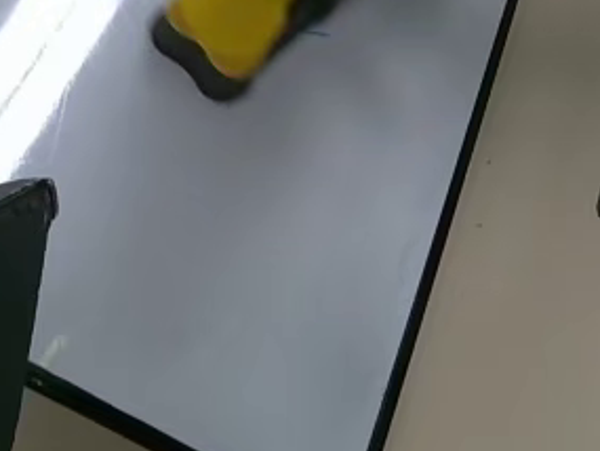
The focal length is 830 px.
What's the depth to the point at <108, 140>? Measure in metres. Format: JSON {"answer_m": 0.218}
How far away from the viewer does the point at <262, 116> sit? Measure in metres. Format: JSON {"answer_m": 0.244}
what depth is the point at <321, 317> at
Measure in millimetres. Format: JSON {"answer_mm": 239}
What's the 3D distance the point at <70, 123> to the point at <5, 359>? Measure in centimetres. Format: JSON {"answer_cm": 14.0}
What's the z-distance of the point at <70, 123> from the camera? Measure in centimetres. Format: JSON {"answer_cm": 21.4}
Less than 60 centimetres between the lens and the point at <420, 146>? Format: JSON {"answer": true}
